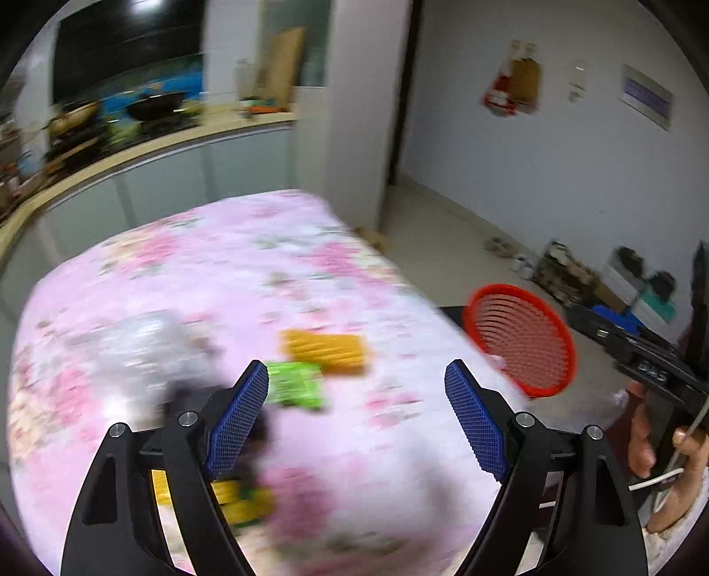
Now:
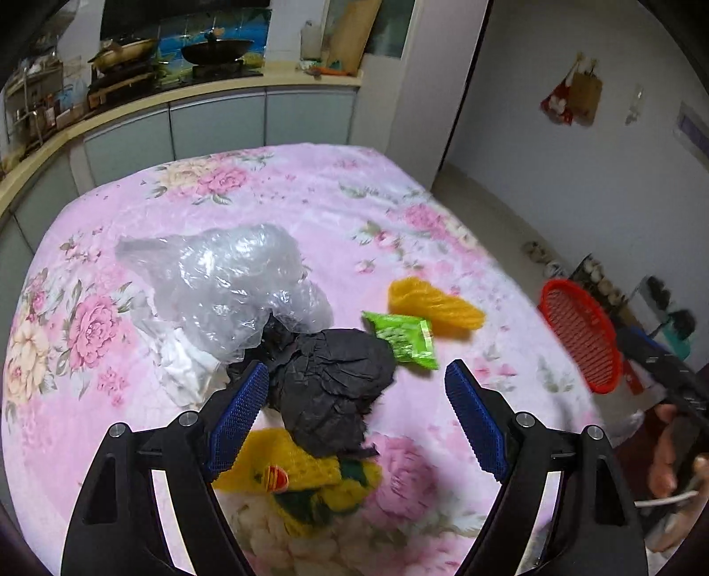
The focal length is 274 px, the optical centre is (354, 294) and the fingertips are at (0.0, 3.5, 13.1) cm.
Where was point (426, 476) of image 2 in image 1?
[323, 499]
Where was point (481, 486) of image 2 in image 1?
[376, 508]
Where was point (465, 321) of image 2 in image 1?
[347, 361]
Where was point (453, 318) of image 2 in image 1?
[334, 360]
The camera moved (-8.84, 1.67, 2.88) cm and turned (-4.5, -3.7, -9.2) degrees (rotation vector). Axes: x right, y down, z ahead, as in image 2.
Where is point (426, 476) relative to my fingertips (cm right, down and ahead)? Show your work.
Match in image 1: (323, 499)
Lens distortion: too large to triangulate
Depth by eye: about 15.4 cm
Right of the camera: about 5.0 cm
Down from the camera: about 12.5 cm
Offset = (right, down, depth) - fingertips = (5.0, 12.5, 15.4) - (0.0, 3.5, 13.1) = (5.0, 9.0, 2.3) cm
Between the fingers? no
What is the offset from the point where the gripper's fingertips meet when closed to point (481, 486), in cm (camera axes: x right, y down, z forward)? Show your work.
Match in image 1: (376, 508)
Lens distortion: too large to triangulate
Depth by eye: about 14.8 cm
Right of the camera: about 9.3 cm
Down from the camera: about 14.0 cm
Offset = (right, down, depth) - fingertips = (9.3, 14.0, 14.8) - (0.0, 3.5, 13.1) = (9.3, 10.5, 1.7) cm
Between the fingers? no
